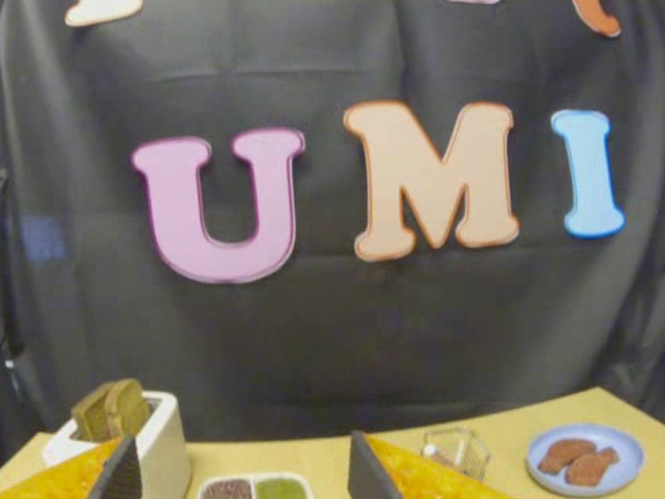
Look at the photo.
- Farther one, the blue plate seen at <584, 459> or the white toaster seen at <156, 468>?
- The blue plate.
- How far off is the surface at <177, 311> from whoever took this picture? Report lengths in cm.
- Its depth is about 73.0 centimetres.
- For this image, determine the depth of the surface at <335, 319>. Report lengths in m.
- 0.782 metres from the camera.
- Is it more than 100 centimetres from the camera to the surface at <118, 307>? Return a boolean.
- False
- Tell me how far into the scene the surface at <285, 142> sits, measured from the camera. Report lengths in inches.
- Depth: 29.4 inches.
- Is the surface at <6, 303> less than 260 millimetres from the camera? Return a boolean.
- False
